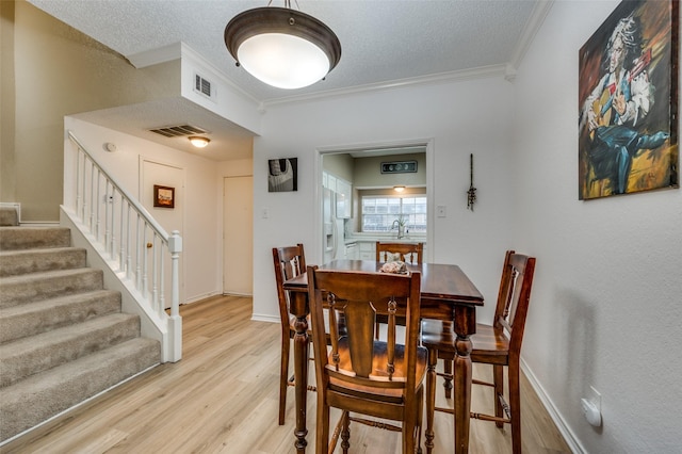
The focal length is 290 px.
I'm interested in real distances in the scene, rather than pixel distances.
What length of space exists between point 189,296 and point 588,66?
4.87 metres

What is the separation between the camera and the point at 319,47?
1418 millimetres

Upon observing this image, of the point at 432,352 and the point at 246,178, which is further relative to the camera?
the point at 246,178

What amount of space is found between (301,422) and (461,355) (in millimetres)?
823

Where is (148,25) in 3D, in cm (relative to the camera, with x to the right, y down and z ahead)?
(-147, -154, 220)

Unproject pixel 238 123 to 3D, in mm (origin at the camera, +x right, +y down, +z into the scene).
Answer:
(-1130, -1141, 3166)

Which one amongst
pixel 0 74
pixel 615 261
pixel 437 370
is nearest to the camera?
pixel 615 261

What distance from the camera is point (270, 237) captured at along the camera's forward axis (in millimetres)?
3537

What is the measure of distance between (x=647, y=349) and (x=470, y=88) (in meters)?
2.61

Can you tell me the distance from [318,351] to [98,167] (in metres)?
3.11

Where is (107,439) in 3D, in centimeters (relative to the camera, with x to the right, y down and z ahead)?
(-129, 117, 159)

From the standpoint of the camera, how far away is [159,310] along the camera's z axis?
2.60 metres

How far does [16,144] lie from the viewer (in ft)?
10.0

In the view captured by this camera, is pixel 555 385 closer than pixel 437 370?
Yes

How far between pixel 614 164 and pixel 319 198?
259cm

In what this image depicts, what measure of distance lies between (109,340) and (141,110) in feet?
6.91

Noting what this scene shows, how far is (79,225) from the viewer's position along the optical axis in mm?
2885

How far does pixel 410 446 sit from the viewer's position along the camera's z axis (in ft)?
3.52

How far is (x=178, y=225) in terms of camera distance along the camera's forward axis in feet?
13.7

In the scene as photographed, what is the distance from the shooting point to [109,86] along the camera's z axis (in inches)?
110

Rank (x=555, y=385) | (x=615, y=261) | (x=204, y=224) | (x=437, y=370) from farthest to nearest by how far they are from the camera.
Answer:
(x=204, y=224), (x=437, y=370), (x=555, y=385), (x=615, y=261)

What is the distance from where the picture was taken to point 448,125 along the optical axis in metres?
2.96

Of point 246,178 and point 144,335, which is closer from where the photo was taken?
point 144,335
